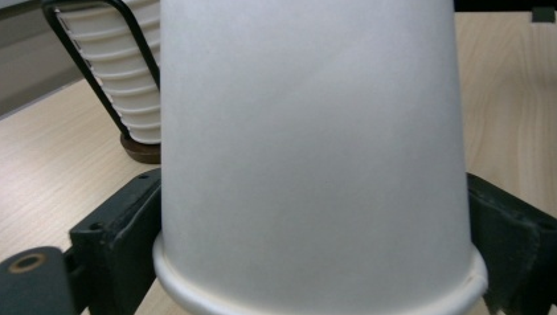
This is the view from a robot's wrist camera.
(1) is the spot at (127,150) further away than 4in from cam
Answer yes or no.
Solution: Yes
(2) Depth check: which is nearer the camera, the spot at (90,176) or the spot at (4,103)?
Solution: The spot at (90,176)
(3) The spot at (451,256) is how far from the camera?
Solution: 2.4in
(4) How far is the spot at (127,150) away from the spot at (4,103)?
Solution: 59.0in
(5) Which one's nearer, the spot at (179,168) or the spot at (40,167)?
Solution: The spot at (179,168)
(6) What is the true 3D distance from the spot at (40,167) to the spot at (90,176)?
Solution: 2.8in
